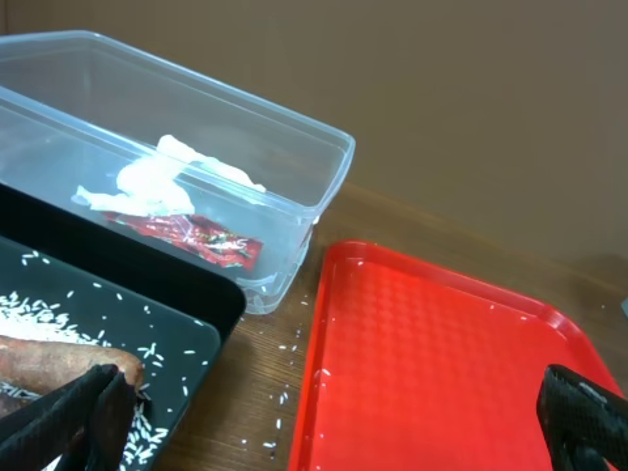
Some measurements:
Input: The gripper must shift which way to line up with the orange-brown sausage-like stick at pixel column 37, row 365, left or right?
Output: left
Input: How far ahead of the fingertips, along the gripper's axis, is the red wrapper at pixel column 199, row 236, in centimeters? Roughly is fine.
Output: approximately 26 cm
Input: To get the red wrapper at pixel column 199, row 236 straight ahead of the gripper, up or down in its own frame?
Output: down
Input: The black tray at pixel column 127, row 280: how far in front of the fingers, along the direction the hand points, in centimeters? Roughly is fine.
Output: approximately 20 cm
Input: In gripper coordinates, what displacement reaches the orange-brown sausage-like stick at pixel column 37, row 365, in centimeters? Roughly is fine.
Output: left by 16 cm; down by 9 cm; forward by 10 cm
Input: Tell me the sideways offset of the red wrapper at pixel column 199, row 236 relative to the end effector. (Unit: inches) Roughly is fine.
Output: left by 5 in
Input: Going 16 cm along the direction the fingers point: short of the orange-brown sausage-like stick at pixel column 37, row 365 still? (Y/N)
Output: N
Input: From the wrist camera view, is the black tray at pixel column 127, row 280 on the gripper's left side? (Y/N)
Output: Y
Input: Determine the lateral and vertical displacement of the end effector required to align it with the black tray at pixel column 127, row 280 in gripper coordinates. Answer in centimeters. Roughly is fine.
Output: left by 15 cm; down by 10 cm
